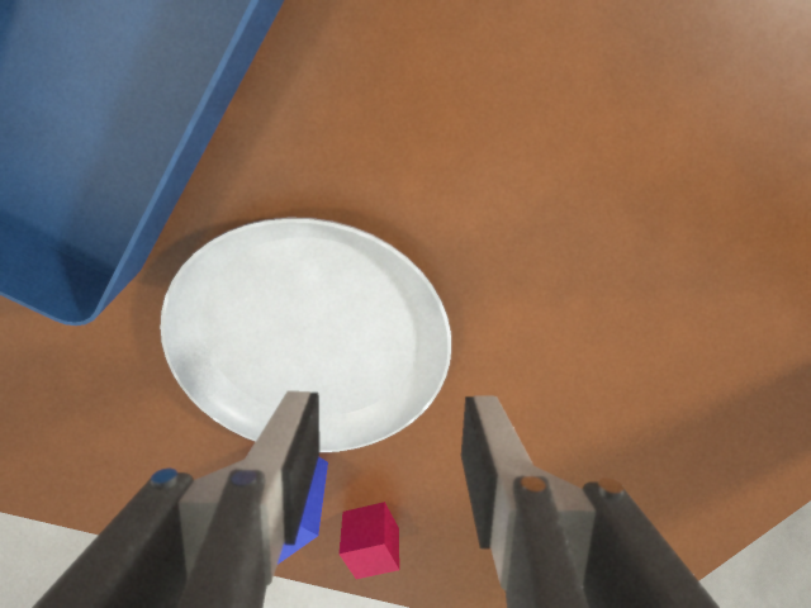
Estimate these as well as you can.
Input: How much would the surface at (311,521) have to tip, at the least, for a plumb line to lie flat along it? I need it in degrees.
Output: 0°
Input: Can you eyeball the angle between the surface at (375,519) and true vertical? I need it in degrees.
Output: 0°
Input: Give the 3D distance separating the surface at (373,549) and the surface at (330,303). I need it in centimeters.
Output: 15.5 cm
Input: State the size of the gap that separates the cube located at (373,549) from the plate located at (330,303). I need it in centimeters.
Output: 6.8 cm
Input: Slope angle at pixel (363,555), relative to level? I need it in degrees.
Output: 2°
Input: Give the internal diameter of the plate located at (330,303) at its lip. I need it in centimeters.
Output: 12.8 cm
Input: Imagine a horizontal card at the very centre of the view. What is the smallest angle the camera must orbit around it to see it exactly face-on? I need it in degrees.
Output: 31°
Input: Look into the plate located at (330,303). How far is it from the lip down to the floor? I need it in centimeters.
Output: 1.3 cm
